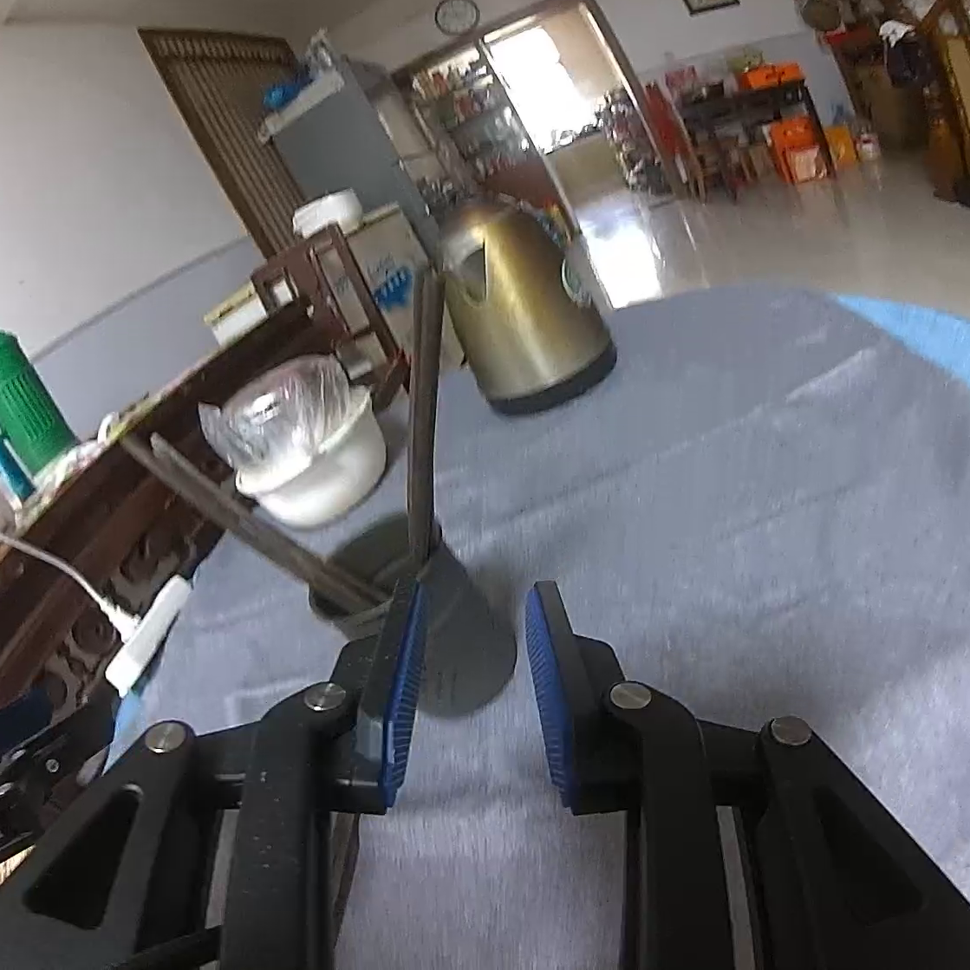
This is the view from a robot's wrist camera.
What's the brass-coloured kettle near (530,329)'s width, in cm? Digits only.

13.5

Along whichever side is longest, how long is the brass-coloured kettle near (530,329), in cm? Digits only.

22.4

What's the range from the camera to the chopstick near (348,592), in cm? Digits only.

27.4

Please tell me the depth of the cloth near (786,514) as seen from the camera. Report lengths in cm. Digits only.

28.1

